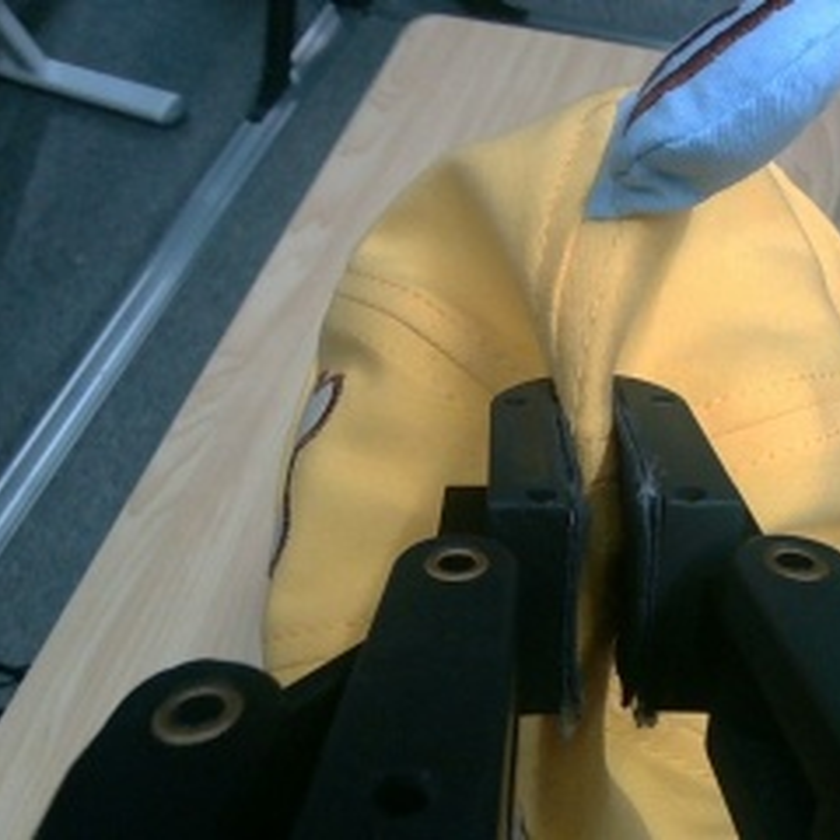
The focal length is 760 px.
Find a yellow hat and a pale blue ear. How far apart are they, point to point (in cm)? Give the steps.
Yellow hat: at (719, 302), depth: about 14.4 cm
Pale blue ear: at (743, 82), depth: about 9.5 cm
Gap in the image plane: about 2.3 cm
Depth gap = 14.4 - 9.5 = 4.9 cm
Straight-line distance = sqrt(gap in the image plane^2 + depth gap^2) = sqrt(2.3^2 + 4.9^2) = 5.4 cm
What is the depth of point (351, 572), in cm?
13.6
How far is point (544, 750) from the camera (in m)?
0.091
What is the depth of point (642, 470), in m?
0.085
